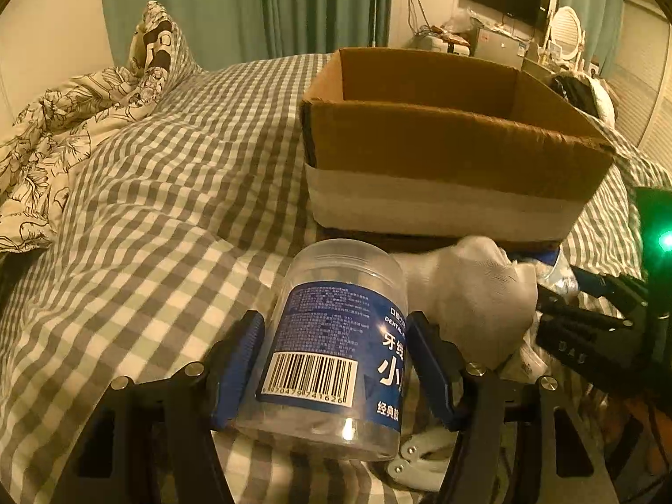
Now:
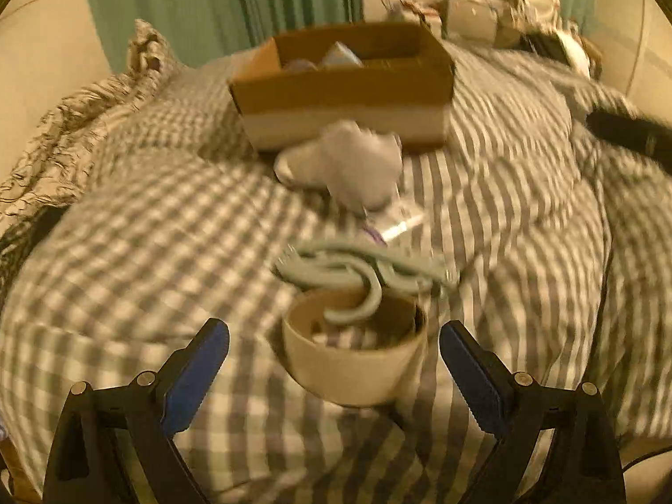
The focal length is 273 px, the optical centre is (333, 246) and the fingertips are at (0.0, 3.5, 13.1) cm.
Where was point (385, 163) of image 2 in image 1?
[528, 313]
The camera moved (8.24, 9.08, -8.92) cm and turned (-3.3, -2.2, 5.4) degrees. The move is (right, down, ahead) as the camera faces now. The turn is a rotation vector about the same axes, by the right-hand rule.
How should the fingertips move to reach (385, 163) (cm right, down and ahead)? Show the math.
Same point in image 1: (528, 313)
Lens distortion: too large to triangulate
Depth: about 21.6 cm
Right of the camera: about 4.3 cm
Down from the camera: about -6.9 cm
Offset = (right, down, depth) - fingertips = (4.3, -6.9, 21.6) - (0.0, 3.5, 13.1) = (4.3, -10.4, 8.5) cm
Between the fingers? no
